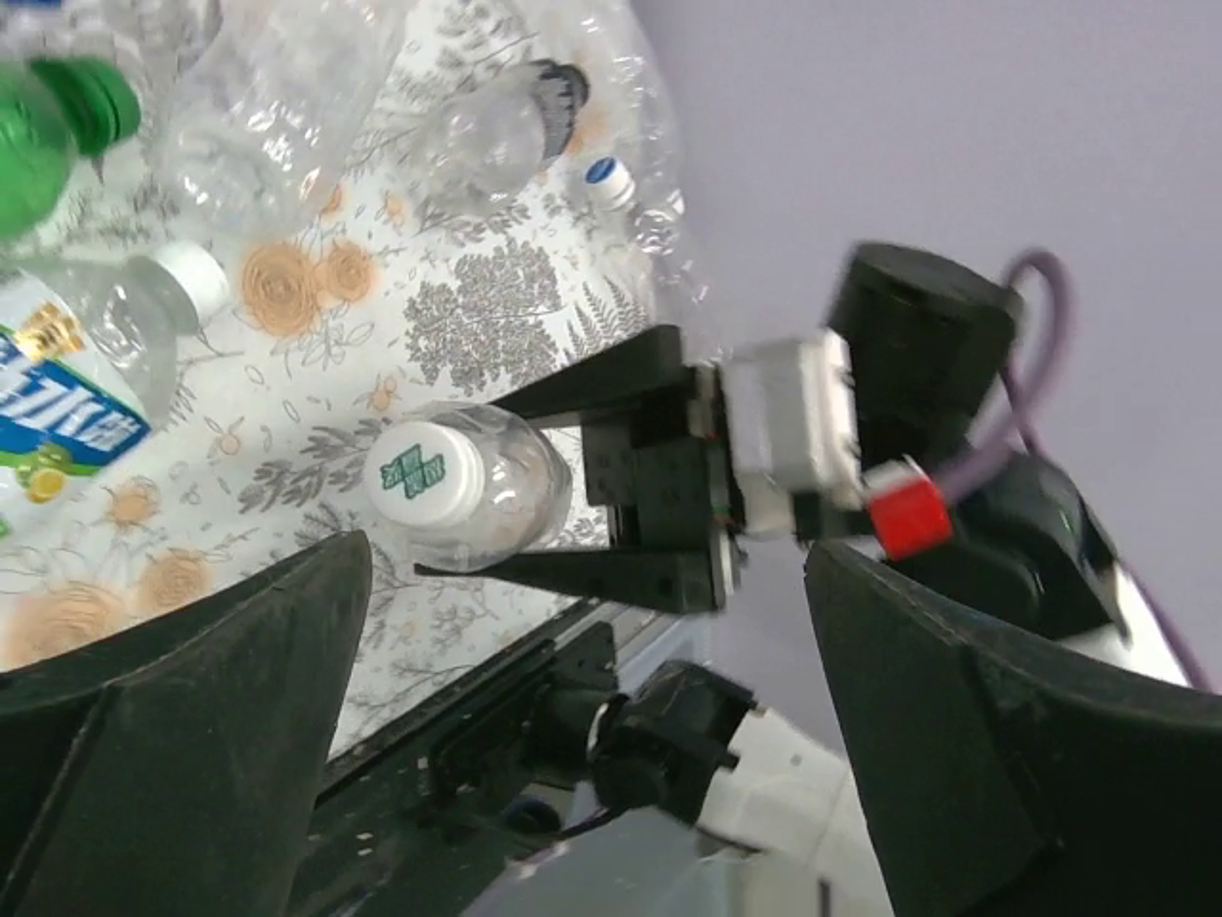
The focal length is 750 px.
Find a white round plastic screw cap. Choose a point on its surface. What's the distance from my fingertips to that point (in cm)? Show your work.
Where the fingertips would meet: pixel (589, 556), depth ≈ 14.9 cm
White round plastic screw cap: pixel (422, 467), depth ≈ 20.1 cm
Ahead = object depth − fingertip depth = 20.1 − 14.9 = 5.2 cm
Right of the fingertips ≈ -4.5 cm
Down from the fingertips ≈ -1.8 cm
Straight-line distance = √(ahead² + right² + down²) = √(5.2² + (-4.5)² + (-1.8)²) = 7.1 cm
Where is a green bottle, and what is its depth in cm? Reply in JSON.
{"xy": [65, 106], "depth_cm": 24.4}
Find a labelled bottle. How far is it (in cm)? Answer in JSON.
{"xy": [472, 482], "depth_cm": 20.6}
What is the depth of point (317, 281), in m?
0.365
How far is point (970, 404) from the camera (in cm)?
28.0
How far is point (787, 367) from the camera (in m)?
0.200
